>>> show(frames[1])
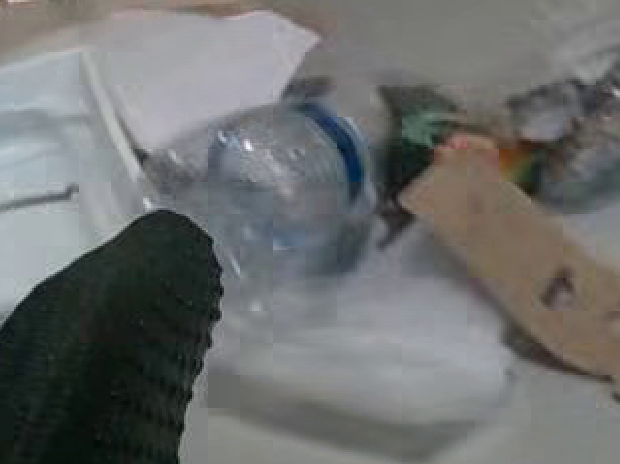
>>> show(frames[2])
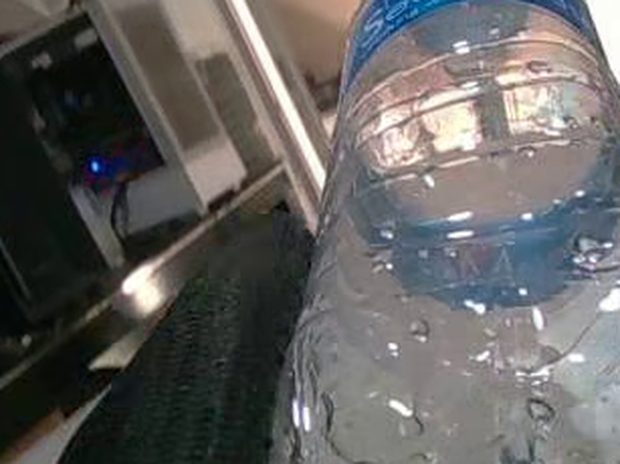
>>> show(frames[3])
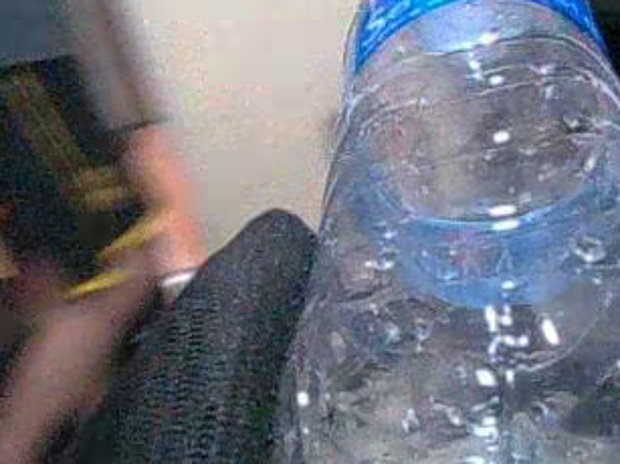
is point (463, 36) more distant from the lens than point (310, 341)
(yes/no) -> yes
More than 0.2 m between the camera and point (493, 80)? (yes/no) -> no
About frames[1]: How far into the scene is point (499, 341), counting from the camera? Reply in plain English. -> Around 0.224 m.
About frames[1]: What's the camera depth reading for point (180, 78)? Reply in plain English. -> Close to 0.402 m.
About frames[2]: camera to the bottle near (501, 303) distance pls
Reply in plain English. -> 0.077 m from the camera.
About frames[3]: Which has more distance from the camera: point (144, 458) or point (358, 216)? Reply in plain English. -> My answer is point (358, 216).
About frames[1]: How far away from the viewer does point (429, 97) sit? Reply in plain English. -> Around 0.329 m.
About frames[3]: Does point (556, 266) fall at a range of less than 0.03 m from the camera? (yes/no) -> no
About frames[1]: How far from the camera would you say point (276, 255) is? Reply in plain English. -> Estimated at 0.250 m.
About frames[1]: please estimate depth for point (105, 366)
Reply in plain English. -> The camera is 0.074 m from point (105, 366).
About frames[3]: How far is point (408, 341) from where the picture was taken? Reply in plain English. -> Depth: 0.072 m.
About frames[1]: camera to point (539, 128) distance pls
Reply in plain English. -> About 0.290 m from the camera.
